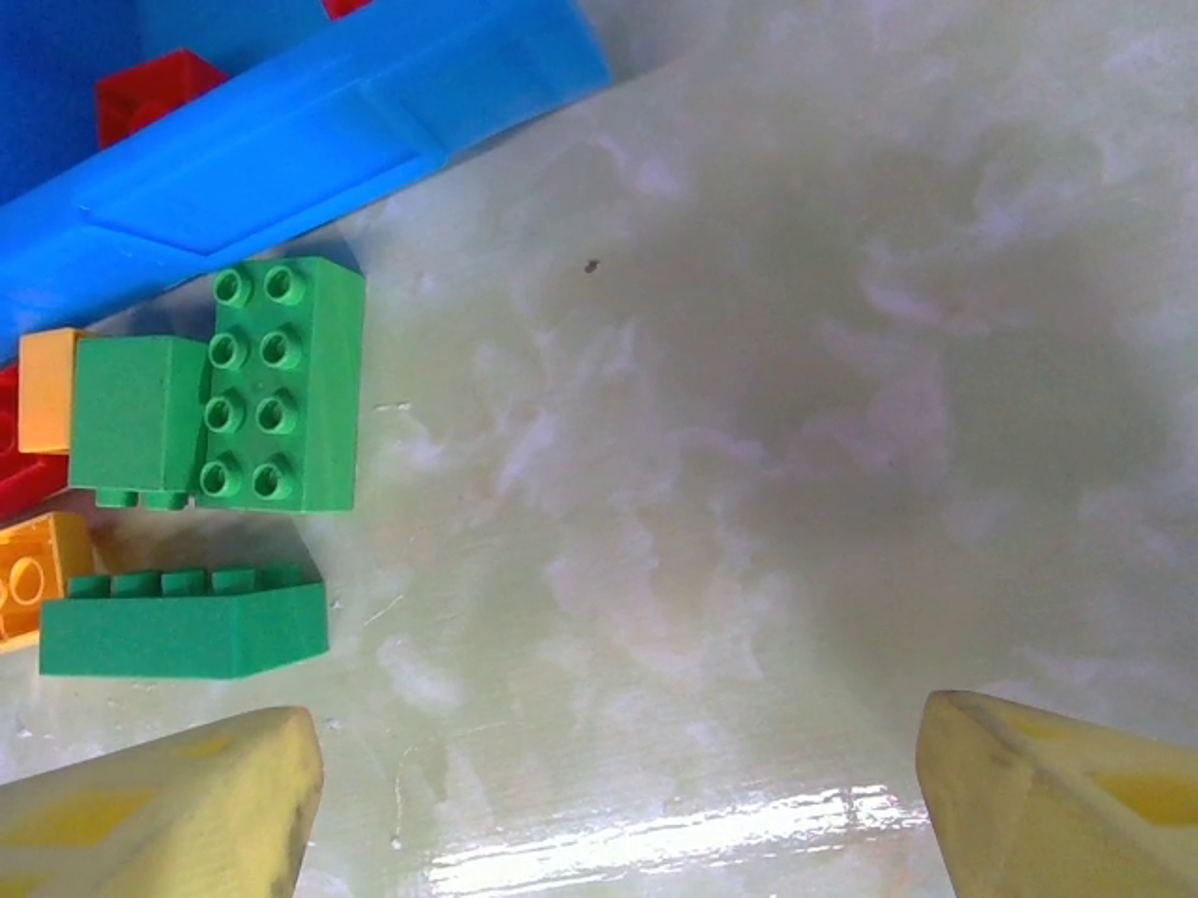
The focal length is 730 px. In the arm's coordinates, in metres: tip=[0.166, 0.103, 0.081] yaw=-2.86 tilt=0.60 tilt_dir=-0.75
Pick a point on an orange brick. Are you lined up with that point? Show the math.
Orange brick: at (47, 354)
Spot straight below the gripper: (726, 634)
Offset right in the image ≈ -0.169 m
Offset up in the image ≈ 0.072 m
Image right, in the arm's axes = (cos(yaw), sin(yaw)) = (cos(-2.86), sin(-2.86)) = (-0.961, -0.278)
Image up, in the arm's axes = (-sin(yaw), cos(yaw)) = (0.278, -0.961)
Move = offset right × image right + offset up × image up = -0.169 × (-0.961, -0.278) + 0.072 × (0.278, -0.961) = (0.182, -0.022) m
New position = tip + move = (0.166, 0.103) + (0.182, -0.022) = (0.348, 0.081) m
Distance to move = √(0.182² + (-0.022)²) = 0.183 m
Lined up (within 0.02 m)? 0.183 ≥ 0.02, so no
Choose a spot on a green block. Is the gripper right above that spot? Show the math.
Green block: at (285, 350)
Spot straight below the gripper: (726, 634)
Offset right in the image ≈ -0.099 m
Offset up in the image ≈ 0.068 m
Image right, in the arm's axes = (cos(yaw), sin(yaw)) = (cos(-2.86), sin(-2.86)) = (-0.961, -0.278)
Image up, in the arm's axes = (-sin(yaw), cos(yaw)) = (0.278, -0.961)
Move = offset right × image right + offset up × image up = -0.099 × (-0.961, -0.278) + 0.068 × (0.278, -0.961) = (0.114, -0.038) m
New position = tip + move = (0.166, 0.103) + (0.114, -0.038) = (0.280, 0.065) m
Distance to move = √(0.114² + (-0.038)²) = 0.120 m
Lined up (within 0.02 m)? 0.120 ≥ 0.02, so no
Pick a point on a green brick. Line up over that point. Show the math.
Green brick: at (169, 635)
Spot straight below the gripper: (726, 634)
Offset right in the image ≈ -0.126 m
Offset up in the image ≈ 0.001 m
Image right, in the arm's axes = (cos(yaw), sin(yaw)) = (cos(-2.86), sin(-2.86)) = (-0.961, -0.278)
Image up, in the arm's axes = (-sin(yaw), cos(yaw)) = (0.278, -0.961)
Move = offset right × image right + offset up × image up = -0.126 × (-0.961, -0.278) + 0.001 × (0.278, -0.961) = (0.121, 0.034) m
New position = tip + move = (0.166, 0.103) + (0.121, 0.034) = (0.287, 0.137) m
Distance to move = √(0.121² + 0.034²) = 0.126 m
Lined up to begin with (within 0.02 m)? 0.126 ≥ 0.02, so no
